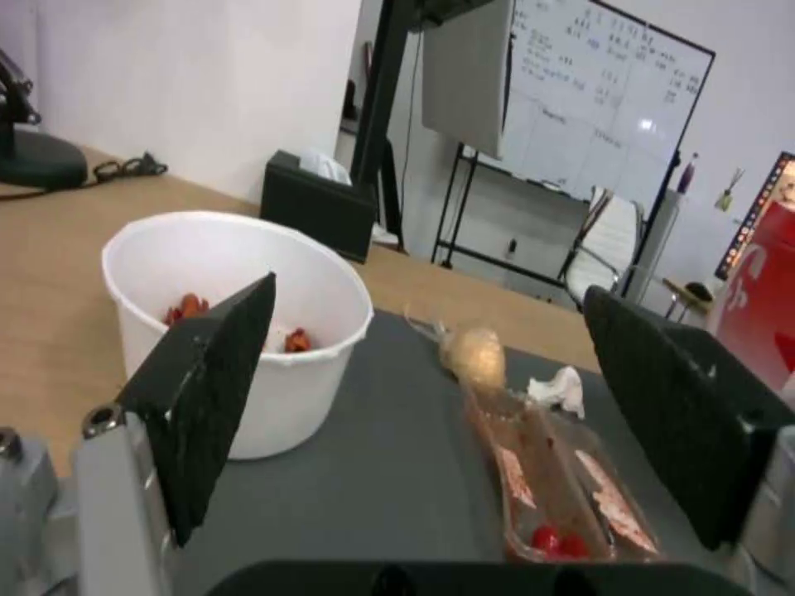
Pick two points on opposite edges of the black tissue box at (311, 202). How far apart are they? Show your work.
True size ≈ 19.7 cm
Edge pixels: (264, 181), (371, 229)
Size in pixels = √((371 − 264)² + (229 − 181)²) = 117 px
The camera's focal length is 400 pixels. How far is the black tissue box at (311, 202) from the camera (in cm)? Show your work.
Depth = focal length × true size / size in pixels = 400 × 19.7 / 117 = 67.4 cm
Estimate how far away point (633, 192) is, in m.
3.10
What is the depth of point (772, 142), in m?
3.08
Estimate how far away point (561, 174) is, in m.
2.98
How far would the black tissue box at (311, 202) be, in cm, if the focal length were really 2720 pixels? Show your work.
Depth = focal length × true size / size in pixels = 2720 × 19.7 / 117 = 458.0 cm
